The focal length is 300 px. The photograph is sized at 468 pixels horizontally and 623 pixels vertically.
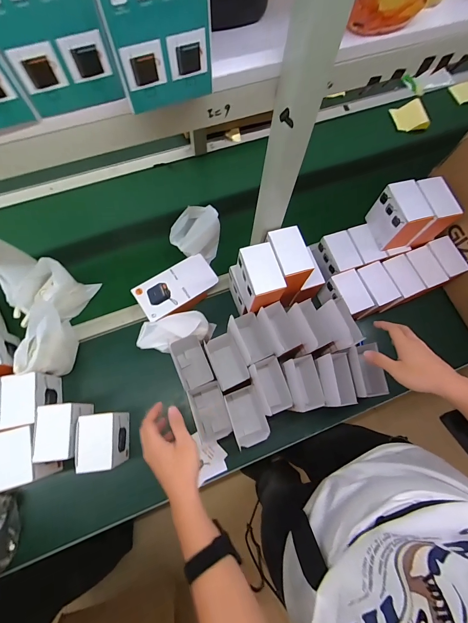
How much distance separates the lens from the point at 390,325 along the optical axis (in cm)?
53.4

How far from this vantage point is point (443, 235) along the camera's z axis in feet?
2.326

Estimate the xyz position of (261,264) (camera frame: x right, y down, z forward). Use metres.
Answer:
(0.051, -0.087, 0.559)

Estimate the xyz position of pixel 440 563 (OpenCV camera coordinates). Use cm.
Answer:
(16.2, 19.9, 23.8)

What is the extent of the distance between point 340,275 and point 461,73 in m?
0.980

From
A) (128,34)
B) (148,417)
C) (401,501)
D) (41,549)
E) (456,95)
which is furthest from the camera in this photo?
(456,95)

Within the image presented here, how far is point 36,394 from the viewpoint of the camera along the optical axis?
0.586 meters

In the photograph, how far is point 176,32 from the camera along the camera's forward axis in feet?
0.826

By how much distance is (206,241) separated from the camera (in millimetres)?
734

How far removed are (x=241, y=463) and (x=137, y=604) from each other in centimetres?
82.6

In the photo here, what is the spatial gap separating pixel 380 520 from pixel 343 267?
491 mm

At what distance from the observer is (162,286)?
0.709 m

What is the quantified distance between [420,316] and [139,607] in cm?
131.4

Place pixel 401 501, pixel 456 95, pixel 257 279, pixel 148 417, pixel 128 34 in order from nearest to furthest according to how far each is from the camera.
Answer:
pixel 128 34 → pixel 401 501 → pixel 148 417 → pixel 257 279 → pixel 456 95

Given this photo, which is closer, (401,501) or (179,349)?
(401,501)

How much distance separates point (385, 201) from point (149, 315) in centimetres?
57.4

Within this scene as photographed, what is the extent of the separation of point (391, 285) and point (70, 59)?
67.5 cm

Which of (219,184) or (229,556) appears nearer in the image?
(229,556)

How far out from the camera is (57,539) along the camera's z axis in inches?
24.43

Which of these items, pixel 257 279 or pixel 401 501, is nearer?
pixel 401 501

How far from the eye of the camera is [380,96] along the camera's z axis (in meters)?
0.983

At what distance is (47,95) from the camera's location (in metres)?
0.279

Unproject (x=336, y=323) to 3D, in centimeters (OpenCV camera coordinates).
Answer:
(20.5, 2.4, 60.5)
